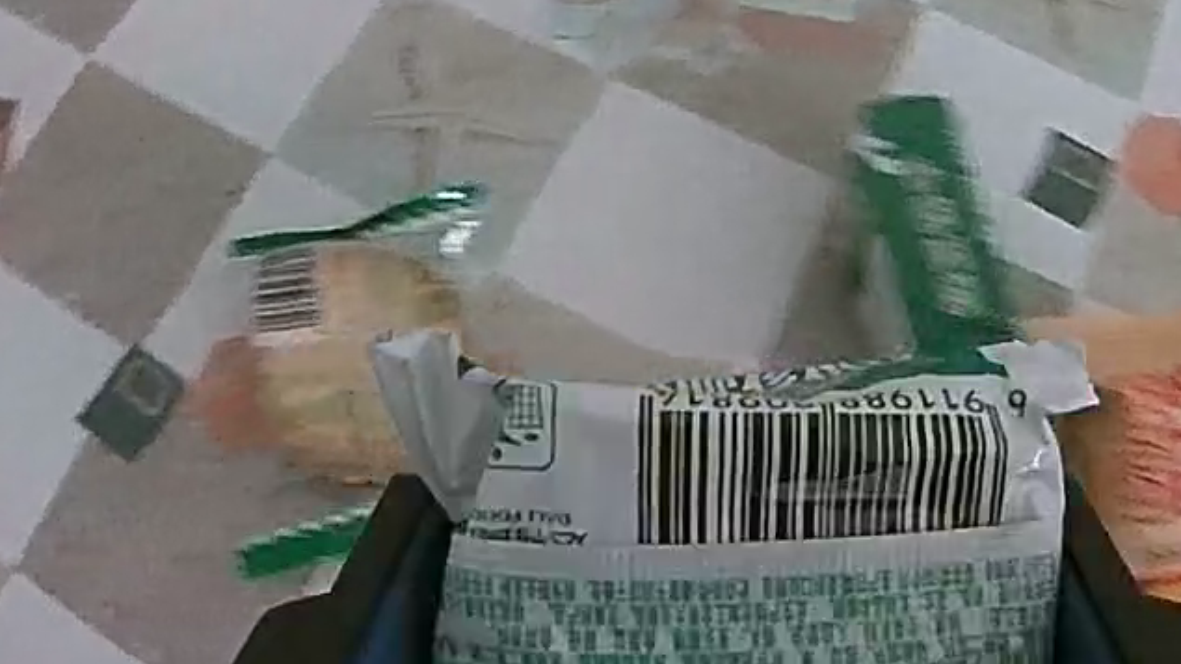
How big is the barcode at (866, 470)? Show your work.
Real span ≈ 3.3 cm
Edges: (638, 470), (1008, 470)
Span in pixels = 1008 - 638 = 370 px
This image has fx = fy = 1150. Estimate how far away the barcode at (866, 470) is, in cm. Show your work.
Depth = focal length · real span / span in pixels = 1150 · 3.3 / 370 = 10.3 cm
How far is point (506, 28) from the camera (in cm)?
29.7
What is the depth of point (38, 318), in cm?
24.6
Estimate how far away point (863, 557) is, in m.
0.097
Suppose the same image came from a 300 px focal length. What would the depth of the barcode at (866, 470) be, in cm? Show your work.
Depth = focal length · real span / span in pixels = 300 · 3.3 / 370 = 2.7 cm
